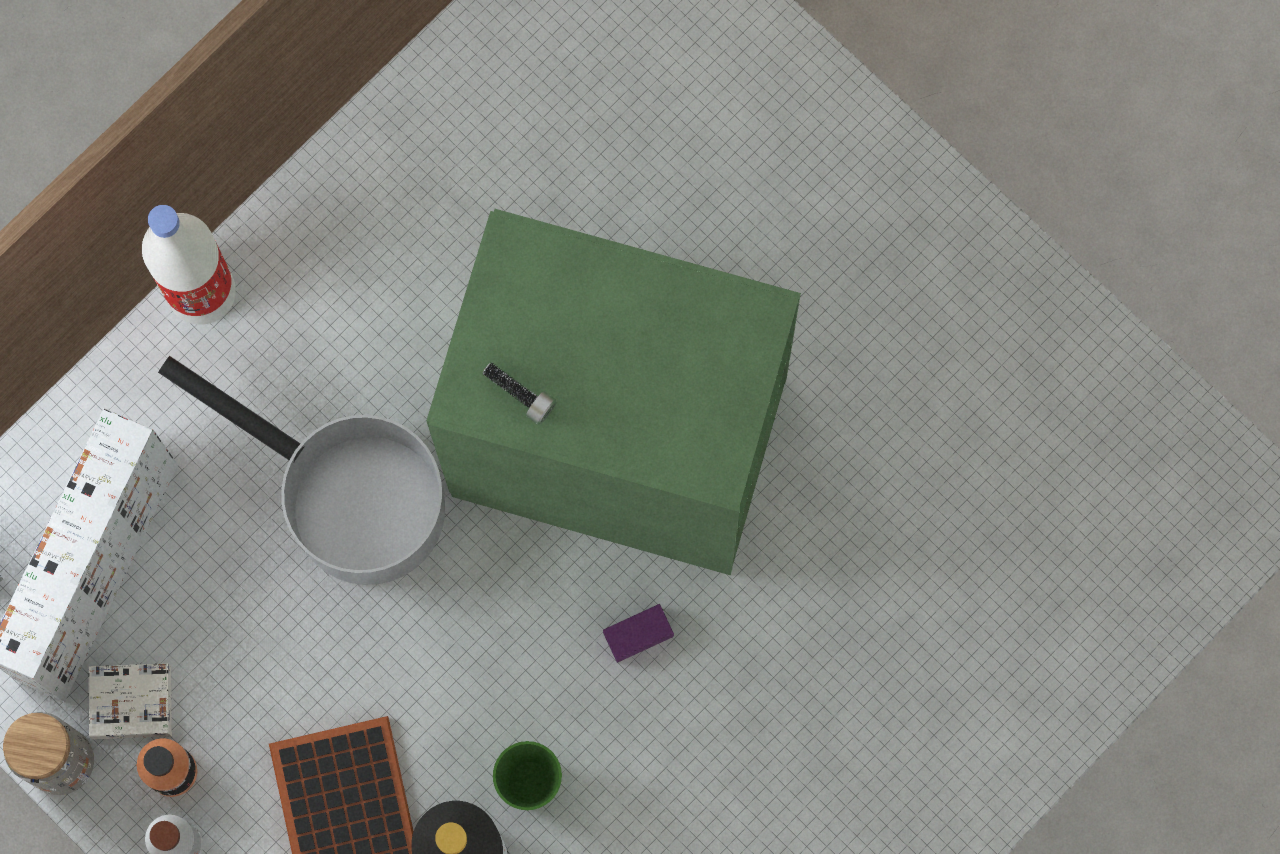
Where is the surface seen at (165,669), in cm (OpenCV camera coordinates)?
(-50.5, 25.8, 368.9)

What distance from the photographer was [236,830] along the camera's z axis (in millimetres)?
3681

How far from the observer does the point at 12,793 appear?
4301mm

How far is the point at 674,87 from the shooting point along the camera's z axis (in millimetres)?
3845

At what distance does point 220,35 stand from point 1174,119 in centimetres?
136.3

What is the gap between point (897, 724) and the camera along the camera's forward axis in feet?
12.139

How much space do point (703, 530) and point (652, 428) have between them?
180 millimetres

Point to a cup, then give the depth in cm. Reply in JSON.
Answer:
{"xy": [527, 775], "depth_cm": 368.7}

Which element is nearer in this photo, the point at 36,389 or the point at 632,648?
the point at 632,648

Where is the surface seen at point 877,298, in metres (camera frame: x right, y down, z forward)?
(0.260, -0.141, 3.795)

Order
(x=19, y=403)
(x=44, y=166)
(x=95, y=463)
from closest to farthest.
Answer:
(x=95, y=463)
(x=19, y=403)
(x=44, y=166)

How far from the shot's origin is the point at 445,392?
338.4 cm

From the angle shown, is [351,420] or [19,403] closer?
[351,420]

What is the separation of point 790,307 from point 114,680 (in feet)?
2.807

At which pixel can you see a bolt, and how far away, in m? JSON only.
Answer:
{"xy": [521, 394], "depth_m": 3.361}

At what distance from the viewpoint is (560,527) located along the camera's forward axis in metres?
3.745

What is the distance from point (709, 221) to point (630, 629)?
1.529 feet

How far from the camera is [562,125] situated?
383.7 cm

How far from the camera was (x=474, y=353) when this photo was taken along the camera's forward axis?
3.392 meters
